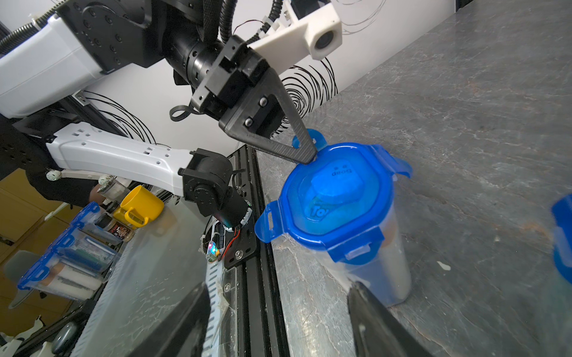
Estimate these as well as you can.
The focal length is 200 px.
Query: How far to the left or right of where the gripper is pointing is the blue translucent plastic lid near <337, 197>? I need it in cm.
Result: 3.8 cm to the right, roughly.
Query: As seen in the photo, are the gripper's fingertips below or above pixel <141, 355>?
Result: In the photo, the gripper's fingertips are above pixel <141, 355>.
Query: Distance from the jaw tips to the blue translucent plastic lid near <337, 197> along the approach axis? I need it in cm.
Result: Estimated 5.4 cm.
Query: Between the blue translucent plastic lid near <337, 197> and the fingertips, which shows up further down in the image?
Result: In the image, the fingertips appear further down.
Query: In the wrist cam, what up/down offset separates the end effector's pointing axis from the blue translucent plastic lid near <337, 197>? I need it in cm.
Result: Shift 1.6 cm up to line up.
